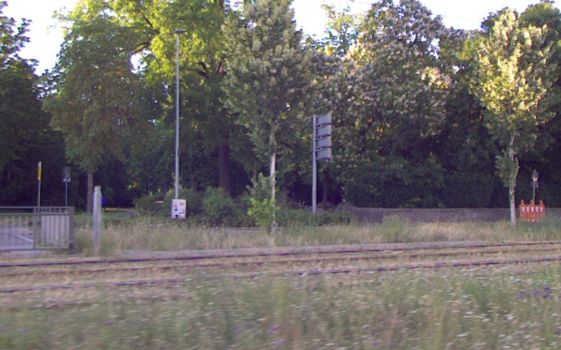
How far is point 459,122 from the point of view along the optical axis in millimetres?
39397

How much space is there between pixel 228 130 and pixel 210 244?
18425mm

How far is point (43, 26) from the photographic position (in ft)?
119

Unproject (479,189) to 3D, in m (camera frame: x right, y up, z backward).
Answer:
(12.07, -0.85, -38.74)

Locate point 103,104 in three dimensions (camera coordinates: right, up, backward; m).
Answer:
(-7.66, 2.90, -26.98)

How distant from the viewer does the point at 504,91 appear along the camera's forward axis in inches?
891

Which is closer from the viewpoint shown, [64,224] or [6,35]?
[64,224]

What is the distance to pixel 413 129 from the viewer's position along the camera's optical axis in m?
43.7

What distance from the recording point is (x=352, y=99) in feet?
107

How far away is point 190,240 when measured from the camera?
1536 centimetres

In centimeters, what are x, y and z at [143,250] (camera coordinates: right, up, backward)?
(-288, -153, -1320)

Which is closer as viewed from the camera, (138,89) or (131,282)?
(131,282)

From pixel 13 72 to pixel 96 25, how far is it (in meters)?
6.59

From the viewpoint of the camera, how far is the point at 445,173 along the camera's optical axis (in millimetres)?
38740

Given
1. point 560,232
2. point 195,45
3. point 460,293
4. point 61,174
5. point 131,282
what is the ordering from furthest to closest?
1. point 61,174
2. point 195,45
3. point 560,232
4. point 131,282
5. point 460,293

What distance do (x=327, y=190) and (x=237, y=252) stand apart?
1993 inches

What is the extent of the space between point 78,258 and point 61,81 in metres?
18.2

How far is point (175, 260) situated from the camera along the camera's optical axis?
12053 mm

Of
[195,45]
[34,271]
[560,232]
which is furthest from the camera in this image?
[195,45]

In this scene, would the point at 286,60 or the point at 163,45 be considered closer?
the point at 286,60

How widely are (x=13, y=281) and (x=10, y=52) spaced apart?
29.0 metres

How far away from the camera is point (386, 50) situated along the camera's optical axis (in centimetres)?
3403

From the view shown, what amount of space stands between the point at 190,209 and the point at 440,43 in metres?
17.4
